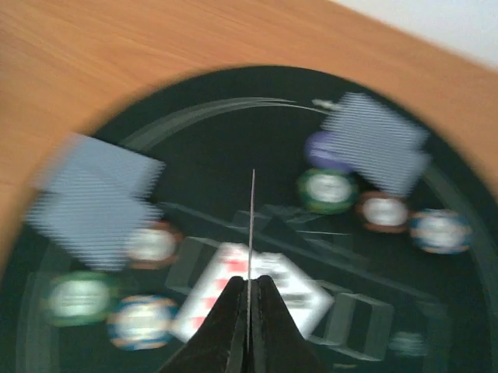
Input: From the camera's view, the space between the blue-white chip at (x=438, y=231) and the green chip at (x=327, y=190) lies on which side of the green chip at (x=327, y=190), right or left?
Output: right
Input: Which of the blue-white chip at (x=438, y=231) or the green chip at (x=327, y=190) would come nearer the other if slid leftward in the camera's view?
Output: the blue-white chip
